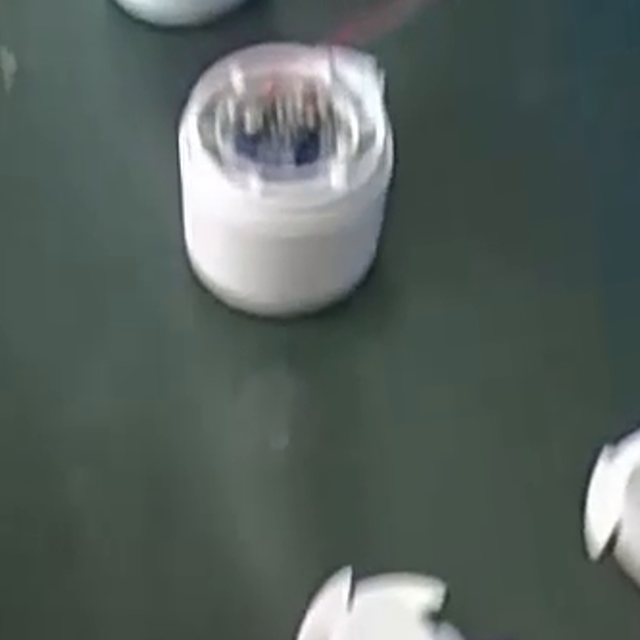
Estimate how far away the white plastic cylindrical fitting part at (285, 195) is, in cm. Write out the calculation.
Endpoints: (285, 43), (285, 316)
Real span ~ 8.0 cm
Apparent span = 316 - 43 = 273 px
Focal length ~ 1290 px
Depth = focal length * real span / apparent span = 1290 * 8.0 / 273 = 37.8 cm
